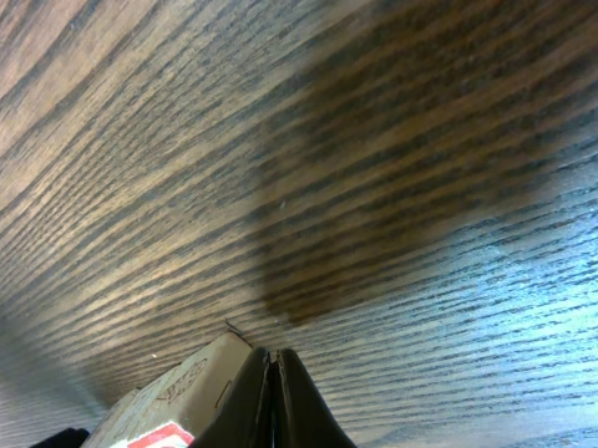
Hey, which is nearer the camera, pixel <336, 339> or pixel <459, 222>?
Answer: Pixel <459, 222>.
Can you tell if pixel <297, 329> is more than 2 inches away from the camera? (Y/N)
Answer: Y.
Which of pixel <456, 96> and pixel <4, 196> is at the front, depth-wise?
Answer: Pixel <456, 96>.
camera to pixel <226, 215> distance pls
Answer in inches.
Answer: 3.8 inches.
